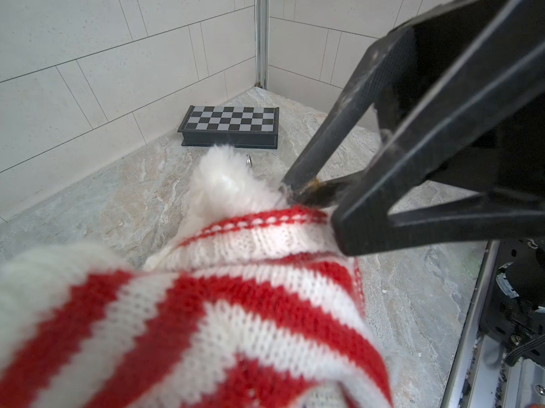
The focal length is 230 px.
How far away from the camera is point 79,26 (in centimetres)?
41.4

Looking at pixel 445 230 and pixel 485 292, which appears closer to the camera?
pixel 445 230

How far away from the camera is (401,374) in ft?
0.96

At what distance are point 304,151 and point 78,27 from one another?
56.7cm

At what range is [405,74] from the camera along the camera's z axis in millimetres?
107

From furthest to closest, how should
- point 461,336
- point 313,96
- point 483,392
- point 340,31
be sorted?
point 313,96, point 340,31, point 461,336, point 483,392

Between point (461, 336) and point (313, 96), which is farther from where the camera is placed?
point (313, 96)

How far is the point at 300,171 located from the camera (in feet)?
0.32

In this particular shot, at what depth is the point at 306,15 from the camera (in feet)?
2.16

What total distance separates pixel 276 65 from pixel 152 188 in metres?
0.58

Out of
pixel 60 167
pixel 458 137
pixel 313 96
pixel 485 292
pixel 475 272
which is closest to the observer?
pixel 458 137

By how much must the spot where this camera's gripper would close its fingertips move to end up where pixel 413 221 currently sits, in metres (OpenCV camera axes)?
(0.053, -0.051, -0.015)

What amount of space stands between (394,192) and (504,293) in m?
0.44

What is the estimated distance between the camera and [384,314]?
0.34m

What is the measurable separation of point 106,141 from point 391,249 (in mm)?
649

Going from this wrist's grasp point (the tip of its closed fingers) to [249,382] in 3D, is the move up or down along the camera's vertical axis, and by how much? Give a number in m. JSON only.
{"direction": "up", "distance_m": 0.018}

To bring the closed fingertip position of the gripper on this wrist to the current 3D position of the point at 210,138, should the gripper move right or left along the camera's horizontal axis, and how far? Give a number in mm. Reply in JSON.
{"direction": "left", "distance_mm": 151}

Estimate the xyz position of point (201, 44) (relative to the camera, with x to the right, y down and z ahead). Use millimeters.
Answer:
(-195, -399, 622)

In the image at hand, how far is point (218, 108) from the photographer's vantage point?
0.63 meters

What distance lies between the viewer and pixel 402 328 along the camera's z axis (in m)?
0.33

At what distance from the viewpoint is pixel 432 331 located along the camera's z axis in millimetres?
329

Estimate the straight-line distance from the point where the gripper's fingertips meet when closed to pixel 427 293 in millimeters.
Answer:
376

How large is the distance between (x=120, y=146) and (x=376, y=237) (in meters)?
0.66

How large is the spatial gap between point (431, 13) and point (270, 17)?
2.537 ft

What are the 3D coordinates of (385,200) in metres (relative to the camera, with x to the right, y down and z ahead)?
(0.032, -0.001, 0.069)

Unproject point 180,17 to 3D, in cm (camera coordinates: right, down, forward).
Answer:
(-22.3, -41.3, 55.0)

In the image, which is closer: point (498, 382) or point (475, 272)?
point (498, 382)
